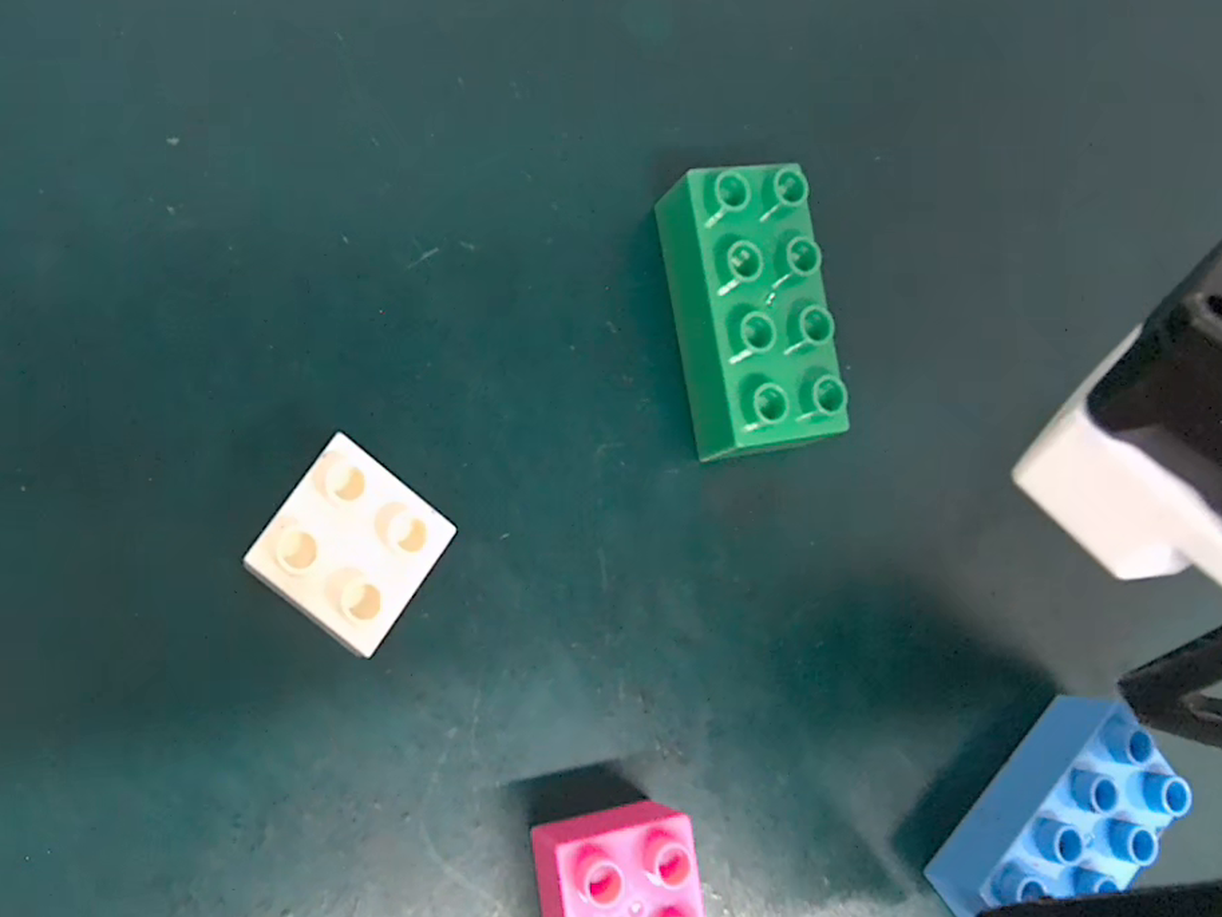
| the green brick located at 755,308 width across | 4 cm |
| the cream brick located at 348,542 width | 3 cm |
| camera-to-cream brick located at 348,542 distance | 19 cm |
| est. distance the cream brick located at 348,542 to the green brick located at 755,308 | 11 cm |
| the pink brick located at 621,898 camera range | 19 cm |
